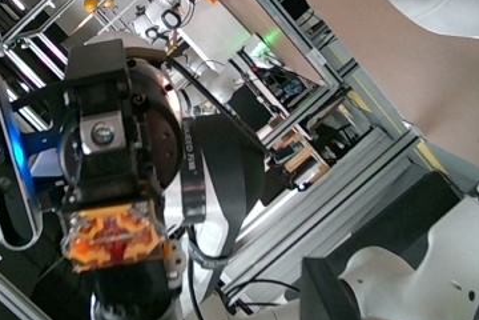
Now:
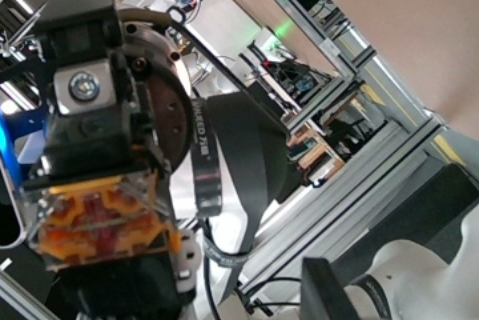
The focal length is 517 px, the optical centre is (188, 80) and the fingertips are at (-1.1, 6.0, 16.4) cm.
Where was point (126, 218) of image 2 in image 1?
[133, 234]
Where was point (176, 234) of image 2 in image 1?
[168, 245]
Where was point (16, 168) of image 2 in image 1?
[30, 180]
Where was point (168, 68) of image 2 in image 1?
[162, 101]
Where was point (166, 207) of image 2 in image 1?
[162, 226]
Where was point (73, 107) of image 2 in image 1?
[94, 148]
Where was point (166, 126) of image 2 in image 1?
[160, 151]
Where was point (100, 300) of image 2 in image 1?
[111, 292]
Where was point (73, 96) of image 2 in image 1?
[94, 140]
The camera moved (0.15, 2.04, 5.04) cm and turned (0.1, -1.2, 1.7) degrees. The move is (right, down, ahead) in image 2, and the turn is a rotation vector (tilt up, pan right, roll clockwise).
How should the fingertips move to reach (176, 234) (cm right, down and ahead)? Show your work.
Same point in image 1: (168, 245)
Lens distortion: small
Without the rotation = (168, 245) rotated by (-0.1, 1.2, -1.7) degrees = (184, 246)
Disparity in y = 246 − 234 = 12 px
Pixels from centre = 246 − 80 = 166 px
Depth = (focal length × move down − pixels from centre × move ahead) ÷ disparity = (517 × 2.04 − 166 × 5.04) ÷ 12 = (1054.68 − 836.64) ÷ 12 = 218.04 ÷ 12 = 18.2 cm
Right of the camera = (x − centre x) × depth ÷ focal length = (176 − 188) × 18.2 ÷ 517 = -0.4 cm
Down from the camera = (y − centre y) × depth ÷ focal length = (234 − 80) × 18.2 ÷ 517 = 5.4 cm
From the fingertips = (right, down, depth) − fingertips = (-0.4, 5.4, 18.2) − (-1.1, 6.0, 16.4) = (0.7, -0.6, 1.8) cm
Is that point where the fingertips would close? maybe
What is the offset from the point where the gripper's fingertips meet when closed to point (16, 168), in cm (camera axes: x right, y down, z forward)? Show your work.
Same point in image 1: (30, 180)
Lens distortion: small
Without the rotation = (30, 180) rotated by (-0.1, 1.2, -1.7) degrees = (45, 185)
Disparity in x = 45 − 16 = 29 px
Pixels from centre = 45 − 188 = -143 px
Depth = (focal length × move right − pixels from centre × move ahead) ÷ disparity = (517 × 0.15 − (-143) × 5.04) ÷ 29 = (77.55 − (-720.72)) ÷ 29 = 798.27 ÷ 29 = 27.5 cm
Right of the camera = (x − centre x) × depth ÷ focal length = (16 − 188) × 27.5 ÷ 517 = -9.1 cm
Down from the camera = (y − centre y) × depth ÷ focal length = (168 − 80) × 27.5 ÷ 517 = 4.7 cm
From the fingertips = (right, down, depth) − fingertips = (-9.1, 4.7, 27.5) − (-1.1, 6.0, 16.4) = (-8.0, -1.3, 11.1) cm
Is that point where the fingertips would close? no
